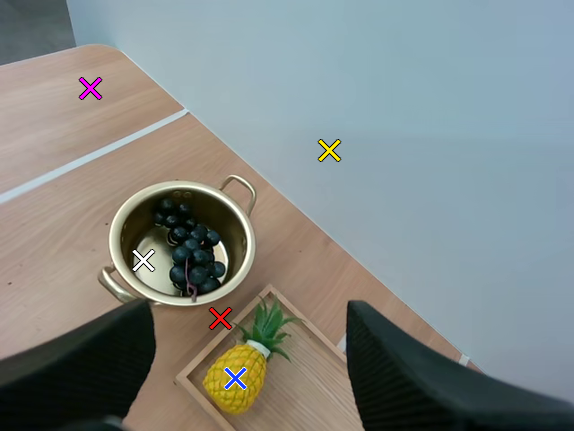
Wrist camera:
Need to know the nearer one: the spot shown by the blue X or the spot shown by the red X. the spot shown by the blue X
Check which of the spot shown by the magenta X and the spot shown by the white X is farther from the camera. the spot shown by the magenta X
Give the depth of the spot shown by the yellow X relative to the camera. 18.6 in
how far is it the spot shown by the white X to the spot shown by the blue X 7.6 in
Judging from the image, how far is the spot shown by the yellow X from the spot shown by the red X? 10.4 in
